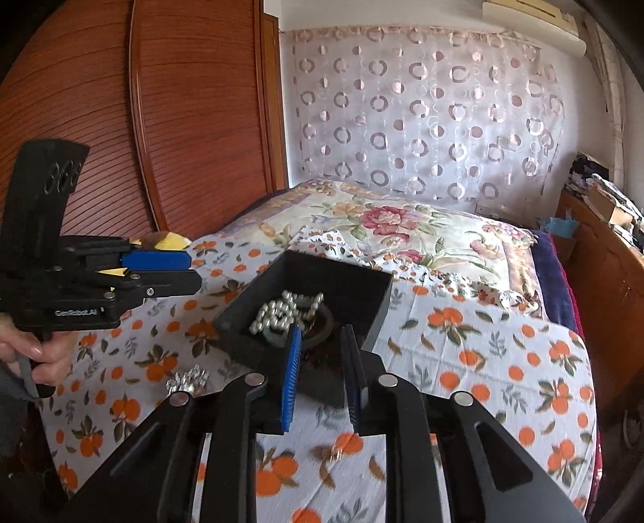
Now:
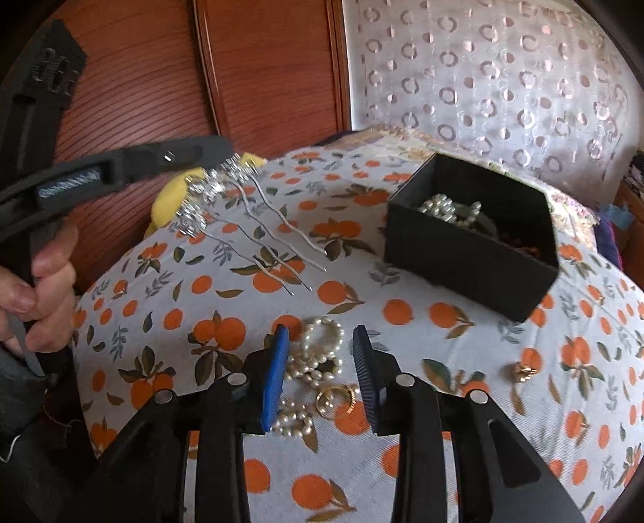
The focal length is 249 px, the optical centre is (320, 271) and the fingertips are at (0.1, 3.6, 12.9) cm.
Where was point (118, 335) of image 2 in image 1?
[69, 405]
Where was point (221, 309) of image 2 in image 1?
[127, 392]
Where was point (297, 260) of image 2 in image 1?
[174, 357]
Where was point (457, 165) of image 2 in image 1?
[303, 260]
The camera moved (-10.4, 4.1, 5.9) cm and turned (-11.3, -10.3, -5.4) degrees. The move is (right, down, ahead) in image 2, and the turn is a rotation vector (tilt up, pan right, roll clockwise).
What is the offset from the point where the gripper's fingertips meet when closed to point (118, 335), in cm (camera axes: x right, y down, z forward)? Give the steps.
Match in image 1: (69, 405)
Lens distortion: too large to triangulate
Estimated depth ≈ 16.6 cm
Right of the camera ≈ -18.6 cm
Down from the camera ≈ 5.9 cm
Offset = (right, down, depth) - fingertips = (-18.6, 5.9, 16.6) - (0.1, 3.6, 12.9) = (-18.7, 2.3, 3.7) cm
Between the fingers? no
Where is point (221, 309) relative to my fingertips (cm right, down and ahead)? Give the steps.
Match in image 1: (127, 392)
Lens distortion: too large to triangulate
Estimated depth ≈ 17.8 cm
Right of the camera ≈ -7.6 cm
Down from the camera ≈ 2.9 cm
Offset = (right, down, depth) - fingertips = (-7.6, 2.9, 17.8) - (0.1, 3.6, 12.9) = (-7.7, -0.7, 4.9) cm
Between the fingers? no
